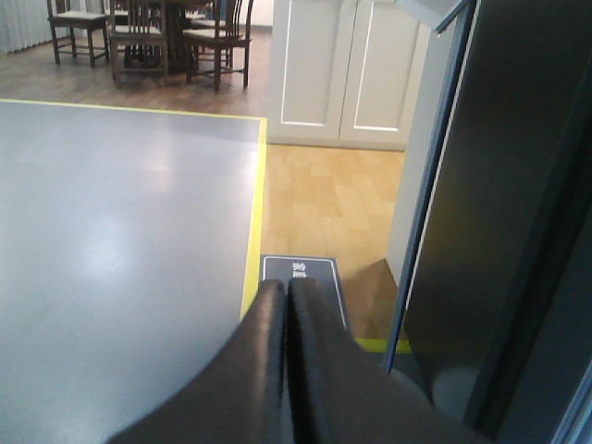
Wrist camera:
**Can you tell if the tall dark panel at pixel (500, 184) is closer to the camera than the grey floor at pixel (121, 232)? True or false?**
True.

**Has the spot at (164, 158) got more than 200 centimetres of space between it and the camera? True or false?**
True.

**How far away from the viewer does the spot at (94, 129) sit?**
310.6 centimetres.

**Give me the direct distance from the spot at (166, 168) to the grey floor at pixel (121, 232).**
70.8 centimetres.

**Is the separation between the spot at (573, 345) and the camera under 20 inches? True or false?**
True.

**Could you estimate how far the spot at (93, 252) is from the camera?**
178.0 centimetres.

